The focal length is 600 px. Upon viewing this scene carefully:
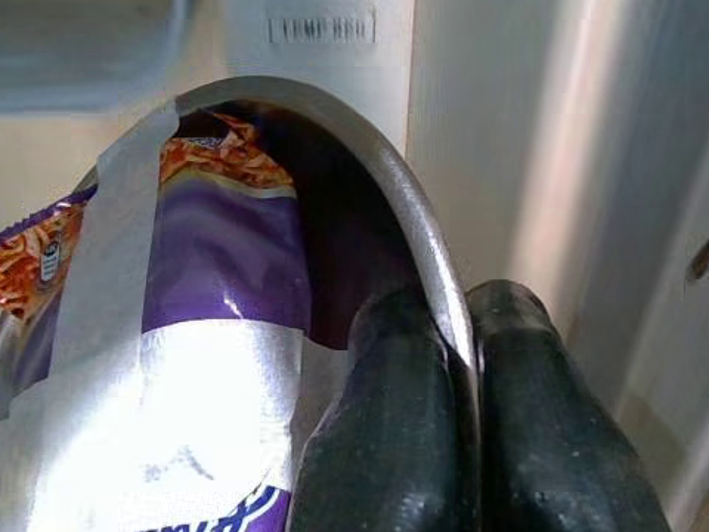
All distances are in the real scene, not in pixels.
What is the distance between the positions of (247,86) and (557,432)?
10.9 centimetres

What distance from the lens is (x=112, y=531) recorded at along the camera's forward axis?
104mm

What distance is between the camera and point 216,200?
122 millimetres

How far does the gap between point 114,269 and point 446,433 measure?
0.090 m

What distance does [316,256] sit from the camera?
0.124 m

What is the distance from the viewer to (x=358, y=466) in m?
0.057

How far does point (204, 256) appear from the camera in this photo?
0.372 feet

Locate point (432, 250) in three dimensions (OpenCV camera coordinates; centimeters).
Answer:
(1.1, -0.2, 8.0)

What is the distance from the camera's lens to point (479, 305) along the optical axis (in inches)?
3.33

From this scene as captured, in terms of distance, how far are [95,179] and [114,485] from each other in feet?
0.296

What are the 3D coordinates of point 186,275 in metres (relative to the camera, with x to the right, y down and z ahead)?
(-0.030, 0.002, 0.112)

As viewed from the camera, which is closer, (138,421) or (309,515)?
(309,515)

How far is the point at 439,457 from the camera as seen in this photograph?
0.059 m

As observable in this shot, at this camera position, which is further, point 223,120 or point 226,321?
point 223,120

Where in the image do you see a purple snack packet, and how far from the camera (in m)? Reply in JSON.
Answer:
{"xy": [210, 293], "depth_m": 0.109}

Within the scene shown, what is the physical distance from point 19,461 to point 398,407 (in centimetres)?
10.1

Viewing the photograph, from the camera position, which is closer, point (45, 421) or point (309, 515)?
point (309, 515)

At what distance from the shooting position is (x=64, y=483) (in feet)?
0.364
